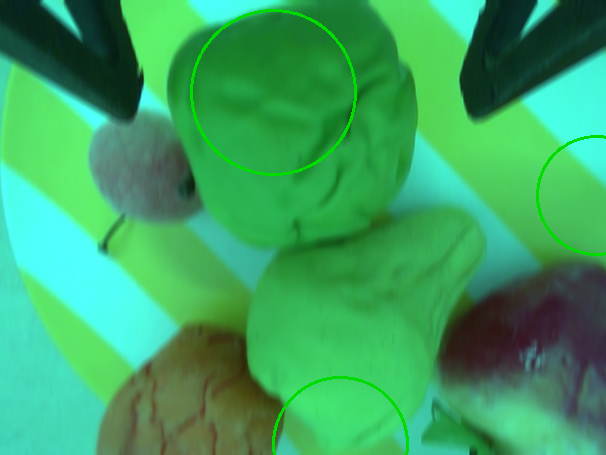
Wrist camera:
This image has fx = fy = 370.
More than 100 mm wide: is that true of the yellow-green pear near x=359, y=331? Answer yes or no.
No.
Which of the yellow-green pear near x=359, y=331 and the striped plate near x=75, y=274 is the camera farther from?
striped plate
